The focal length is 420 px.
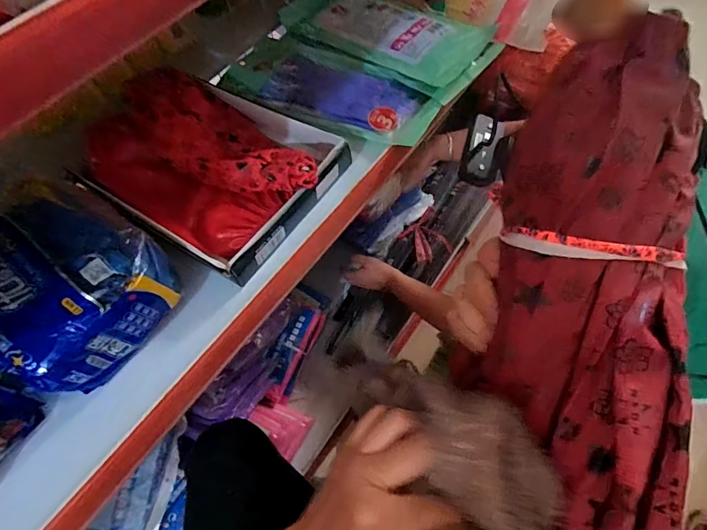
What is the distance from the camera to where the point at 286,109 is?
27.77 inches

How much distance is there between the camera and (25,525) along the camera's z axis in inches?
17.71

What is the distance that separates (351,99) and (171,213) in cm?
32.5

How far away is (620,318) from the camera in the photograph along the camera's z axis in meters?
0.218

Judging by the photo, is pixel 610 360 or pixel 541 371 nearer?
pixel 610 360

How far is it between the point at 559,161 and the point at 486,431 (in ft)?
0.519

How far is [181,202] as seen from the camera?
610mm

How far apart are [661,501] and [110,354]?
492 mm

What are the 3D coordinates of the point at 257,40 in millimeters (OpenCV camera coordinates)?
(-185, -437, 838)

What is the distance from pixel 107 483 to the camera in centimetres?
44.8

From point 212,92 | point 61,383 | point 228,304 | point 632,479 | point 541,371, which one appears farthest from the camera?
point 212,92

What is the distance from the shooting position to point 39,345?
17.06 inches

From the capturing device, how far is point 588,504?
21.0 centimetres

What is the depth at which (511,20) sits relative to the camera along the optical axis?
0.726 m

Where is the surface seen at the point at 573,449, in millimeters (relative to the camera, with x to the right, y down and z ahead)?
(117, 98, 218)

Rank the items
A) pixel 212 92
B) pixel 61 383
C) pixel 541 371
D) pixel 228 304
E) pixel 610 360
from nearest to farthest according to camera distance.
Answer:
pixel 610 360 < pixel 541 371 < pixel 61 383 < pixel 228 304 < pixel 212 92

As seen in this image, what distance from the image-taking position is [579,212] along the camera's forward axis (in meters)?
0.229

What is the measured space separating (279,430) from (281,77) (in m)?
0.649

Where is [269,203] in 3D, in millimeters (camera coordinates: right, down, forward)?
(-111, -83, 578)

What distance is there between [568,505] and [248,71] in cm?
78.5

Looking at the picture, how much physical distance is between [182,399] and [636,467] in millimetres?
438

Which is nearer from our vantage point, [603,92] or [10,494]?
[603,92]

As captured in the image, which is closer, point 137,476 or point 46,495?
point 46,495
